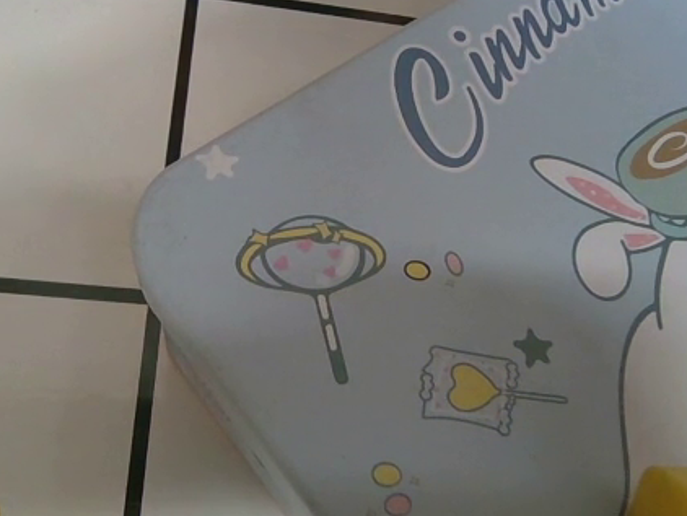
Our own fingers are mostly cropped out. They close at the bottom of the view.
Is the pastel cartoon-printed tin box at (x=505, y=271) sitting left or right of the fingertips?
Right.
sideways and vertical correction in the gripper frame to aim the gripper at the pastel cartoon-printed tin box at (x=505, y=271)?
Right: 1.2 inches and up: 1.0 inches.
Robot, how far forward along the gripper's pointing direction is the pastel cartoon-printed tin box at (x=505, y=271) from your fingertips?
0.8 inches.
